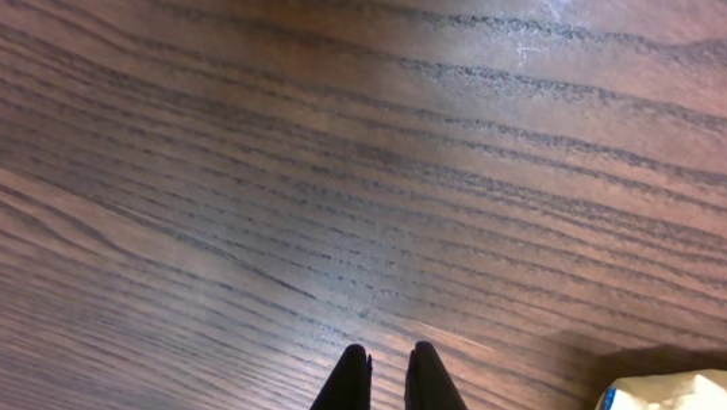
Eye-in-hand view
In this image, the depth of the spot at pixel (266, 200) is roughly 5 inches.
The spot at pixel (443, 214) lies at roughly 5 inches from the camera.
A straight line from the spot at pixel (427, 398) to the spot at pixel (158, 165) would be 4 inches long.
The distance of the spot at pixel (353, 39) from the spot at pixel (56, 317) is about 5 inches.
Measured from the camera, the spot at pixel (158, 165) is 5 inches away.
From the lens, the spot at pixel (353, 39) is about 4 inches away.
